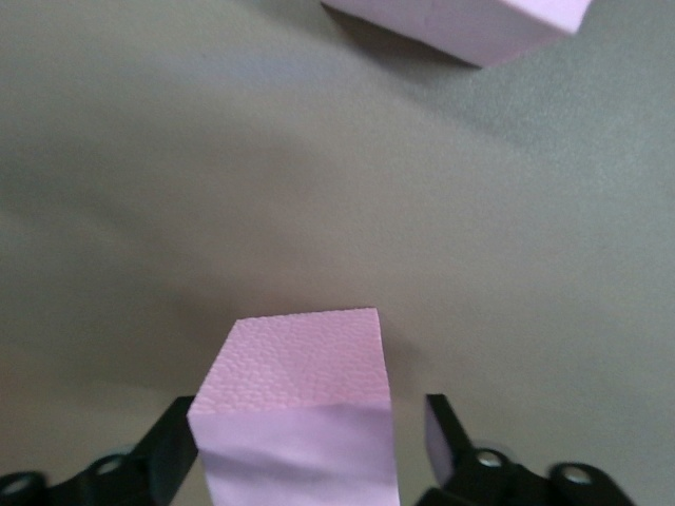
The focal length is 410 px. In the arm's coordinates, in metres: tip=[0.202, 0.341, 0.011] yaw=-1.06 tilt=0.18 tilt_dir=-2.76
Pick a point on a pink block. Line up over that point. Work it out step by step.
Pink block: at (296, 412)
Going straight down, the gripper lands at: (313, 403)
Error right in the image ≈ -0.001 m
Error up in the image ≈ 0.029 m, after correcting for the viewing angle (in raw pixels, the point is below the landing spot)
Image right, in the arm's axes = (cos(yaw), sin(yaw)) = (cos(-1.06), sin(-1.06)) = (0.489, -0.872)
Image up, in the arm's axes = (-sin(yaw), cos(yaw)) = (0.872, 0.489)
Move = error right × image right + error up × image up = -0.001 × (0.489, -0.872) + 0.029 × (0.872, 0.489) = (0.025, 0.015) m
New position = tip + move = (0.202, 0.341) + (0.025, 0.015) = (0.227, 0.356) m
Length of the move = √(0.025² + 0.015²) = 0.029 m
Lined up already (within 0.02 m)? 0.029 ≥ 0.02, so no
